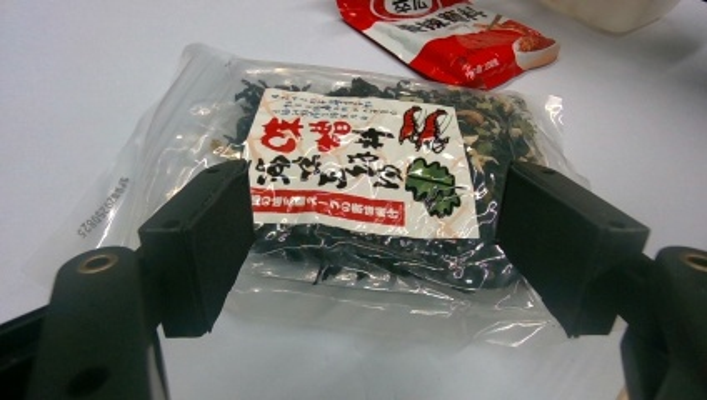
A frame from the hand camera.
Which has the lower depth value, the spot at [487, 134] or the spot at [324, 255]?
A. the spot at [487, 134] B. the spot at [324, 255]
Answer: B
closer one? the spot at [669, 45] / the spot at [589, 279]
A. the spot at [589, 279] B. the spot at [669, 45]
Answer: A
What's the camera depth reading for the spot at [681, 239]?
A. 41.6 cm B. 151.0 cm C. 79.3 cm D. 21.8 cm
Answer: D
